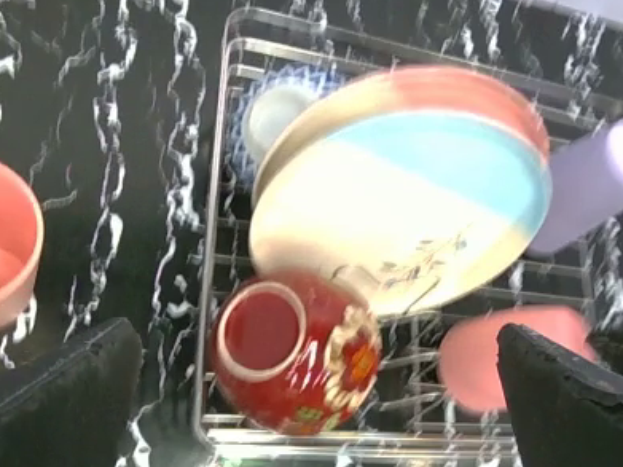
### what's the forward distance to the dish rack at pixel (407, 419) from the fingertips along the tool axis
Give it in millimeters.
152 mm from the fingertips.

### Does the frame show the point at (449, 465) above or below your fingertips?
In the frame, the point at (449, 465) is below the fingertips.

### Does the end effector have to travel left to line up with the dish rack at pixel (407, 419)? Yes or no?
no

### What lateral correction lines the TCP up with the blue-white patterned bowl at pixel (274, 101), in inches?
My estimate is 1.5 in left.

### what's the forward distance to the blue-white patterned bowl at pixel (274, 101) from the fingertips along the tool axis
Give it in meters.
Around 0.284 m to go.

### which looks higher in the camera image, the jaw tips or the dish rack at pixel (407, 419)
In the camera image, the jaw tips appear higher than the dish rack at pixel (407, 419).

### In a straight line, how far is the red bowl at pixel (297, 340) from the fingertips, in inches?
The red bowl at pixel (297, 340) is 8.7 in away.

